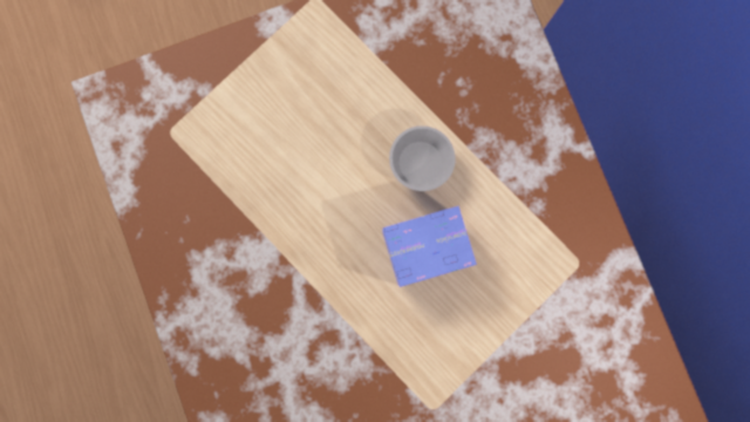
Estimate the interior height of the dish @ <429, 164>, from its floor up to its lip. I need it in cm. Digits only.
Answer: 3.5
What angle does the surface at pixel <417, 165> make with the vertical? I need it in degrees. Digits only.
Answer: 90
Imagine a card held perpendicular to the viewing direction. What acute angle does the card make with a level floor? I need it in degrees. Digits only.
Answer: 5
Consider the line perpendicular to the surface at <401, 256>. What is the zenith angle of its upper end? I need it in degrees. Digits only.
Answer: 0
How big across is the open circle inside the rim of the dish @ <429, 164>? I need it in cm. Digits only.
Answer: 8.2
